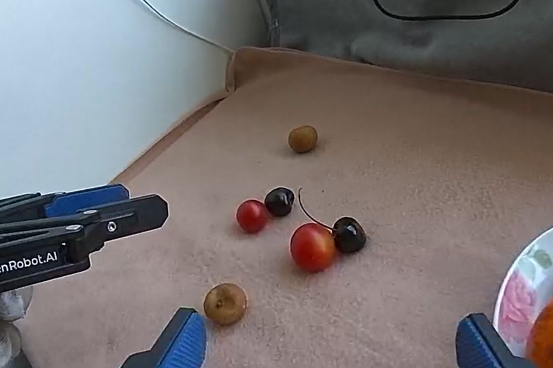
If the brown fruit at pixel (225,304) were nudged slightly leftward in the image, would it get farther sideways from the red cherry at pixel (311,245)?
yes
For someone behind the camera facing the same way, is the plate at pixel (546,269) on their right-hand side?
yes
In the picture, if the red cherry at pixel (311,245) slid a little to the right, would the sideways gap between the red cherry at pixel (311,245) and the brown fruit at pixel (225,304) widen?
yes
Turned upside down by a half turn, would the image show the plate at pixel (546,269) in its right half?
no
